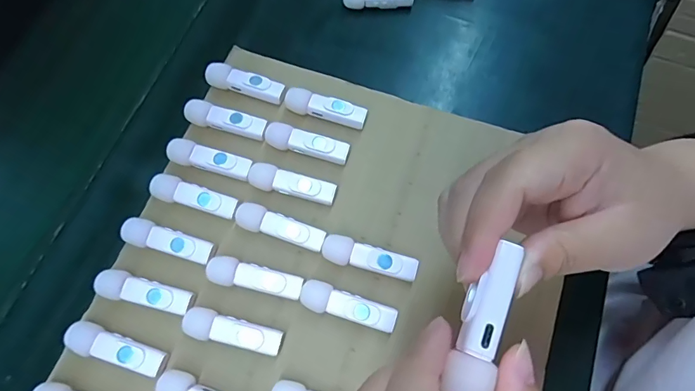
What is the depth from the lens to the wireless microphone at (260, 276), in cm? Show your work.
Edges: (206, 267), (302, 286)
Real size across the line of sight ≈ 6.7 cm
Size in pixels = √((302 - 206)² + (286 - 267)²) = 98 px
Focal length ≈ 440 px
Depth = focal length · real size / size in pixels = 440 · 6.7 / 98 = 30.1 cm
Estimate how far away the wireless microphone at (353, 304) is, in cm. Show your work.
Edges: (300, 291), (395, 323)
Real size across the line of sight ≈ 6.6 cm
Size in pixels = √((395 - 300)² + (323 - 291)²) = 100 px
Depth = focal length · real size / size in pixels = 440 · 6.6 / 100 = 29.0 cm
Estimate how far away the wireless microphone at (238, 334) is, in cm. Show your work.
Edges: (182, 319), (281, 341)
Real size across the line of sight ≈ 6.6 cm
Size in pixels = √((281 - 182)² + (341 - 319)²) = 101 px
Depth = focal length · real size / size in pixels = 440 · 6.6 / 101 = 28.8 cm
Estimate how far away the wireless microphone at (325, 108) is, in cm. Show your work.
Edges: (284, 97), (365, 119)
Real size across the line of sight ≈ 6.6 cm
Size in pixels = √((365 - 284)² + (119 - 97)²) = 84 px
Depth = focal length · real size / size in pixels = 440 · 6.6 / 84 = 34.6 cm
